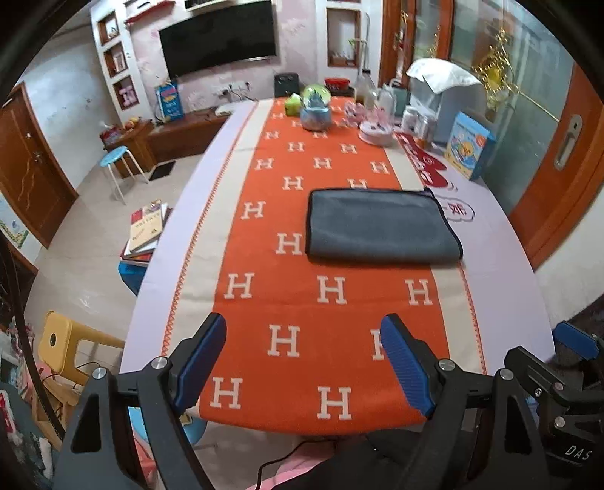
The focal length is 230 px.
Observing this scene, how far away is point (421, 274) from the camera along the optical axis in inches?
14.59

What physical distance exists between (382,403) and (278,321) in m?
0.197

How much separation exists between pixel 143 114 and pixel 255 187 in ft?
8.368

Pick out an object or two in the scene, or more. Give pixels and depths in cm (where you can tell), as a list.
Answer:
- blue stool (116, 156): 144.3 cm
- orange H-patterned runner (302, 302): 35.4 cm
- blue carton (468, 145): 48.3 cm
- pink round box (376, 132): 58.8 cm
- yellow stool (64, 343)
- snow globe (316, 109): 62.3 cm

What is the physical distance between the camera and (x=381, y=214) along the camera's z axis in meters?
0.440

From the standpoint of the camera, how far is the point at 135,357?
0.296 metres

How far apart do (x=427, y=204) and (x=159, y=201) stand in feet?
3.046

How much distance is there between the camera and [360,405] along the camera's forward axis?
25.9 cm

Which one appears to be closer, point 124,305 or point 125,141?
point 124,305

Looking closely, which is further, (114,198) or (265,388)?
(114,198)

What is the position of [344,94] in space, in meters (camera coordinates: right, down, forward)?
(0.363, -1.336, 1.562)

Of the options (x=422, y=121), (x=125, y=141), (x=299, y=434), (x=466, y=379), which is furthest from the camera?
(x=125, y=141)

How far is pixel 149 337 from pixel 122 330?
1158mm

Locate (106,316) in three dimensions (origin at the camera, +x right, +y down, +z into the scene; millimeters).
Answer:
(-1298, 410, 1103)

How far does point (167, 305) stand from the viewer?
0.355 meters

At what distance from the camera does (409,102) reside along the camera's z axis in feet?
2.417

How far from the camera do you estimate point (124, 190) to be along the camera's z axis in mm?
1877

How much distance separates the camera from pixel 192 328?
0.331 metres
